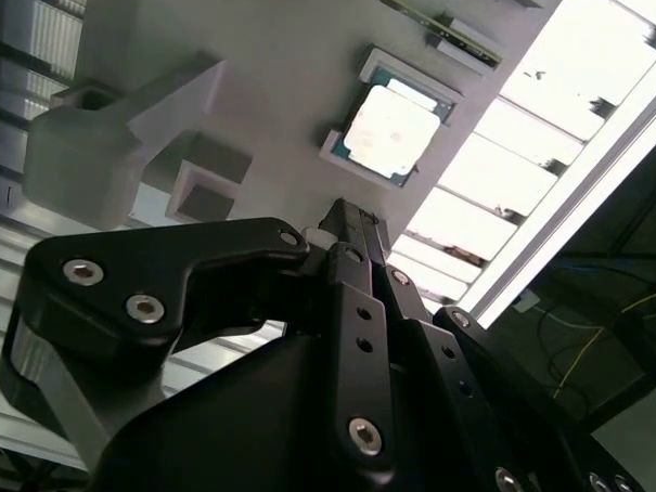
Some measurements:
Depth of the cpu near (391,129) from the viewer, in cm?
23.6 cm
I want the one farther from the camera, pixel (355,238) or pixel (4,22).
pixel (4,22)
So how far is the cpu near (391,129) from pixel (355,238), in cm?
11.9 cm
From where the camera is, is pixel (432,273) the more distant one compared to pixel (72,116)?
yes
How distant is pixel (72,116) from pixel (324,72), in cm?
14.8 cm
